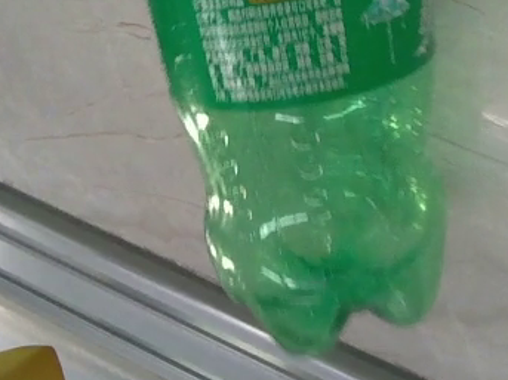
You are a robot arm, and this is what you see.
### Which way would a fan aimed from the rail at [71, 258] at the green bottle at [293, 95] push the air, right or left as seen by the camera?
Right.

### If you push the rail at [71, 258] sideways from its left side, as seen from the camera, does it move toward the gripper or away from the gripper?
Toward the gripper.

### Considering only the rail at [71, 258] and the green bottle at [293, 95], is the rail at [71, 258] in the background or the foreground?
The background.

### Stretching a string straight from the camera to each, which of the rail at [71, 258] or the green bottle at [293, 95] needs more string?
The rail.

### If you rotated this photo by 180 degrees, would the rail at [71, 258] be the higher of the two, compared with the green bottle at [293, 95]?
Yes.

